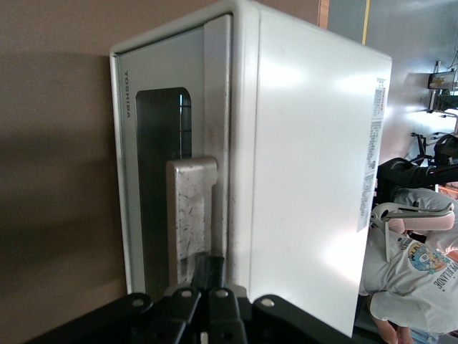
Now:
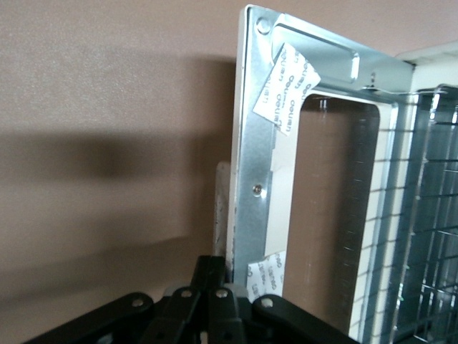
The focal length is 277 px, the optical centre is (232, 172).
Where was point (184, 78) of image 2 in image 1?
out of view
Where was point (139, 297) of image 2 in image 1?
on the gripper
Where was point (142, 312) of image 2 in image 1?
on the gripper
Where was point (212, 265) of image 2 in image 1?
on the gripper
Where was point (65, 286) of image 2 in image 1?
out of view
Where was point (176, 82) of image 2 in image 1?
out of view
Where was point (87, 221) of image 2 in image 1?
out of view
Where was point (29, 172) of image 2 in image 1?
out of view
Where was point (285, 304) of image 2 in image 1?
on the gripper
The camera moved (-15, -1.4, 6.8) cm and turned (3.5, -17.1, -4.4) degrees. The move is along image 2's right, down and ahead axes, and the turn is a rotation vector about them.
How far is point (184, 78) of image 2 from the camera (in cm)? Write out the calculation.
Same point in image 1: out of view, so can't triangulate
Estimated depth ≈ 17.9 cm
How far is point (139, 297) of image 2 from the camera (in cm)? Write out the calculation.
Same point in image 1: it moves with the camera, so can't triangulate
Estimated depth ≈ 10.4 cm
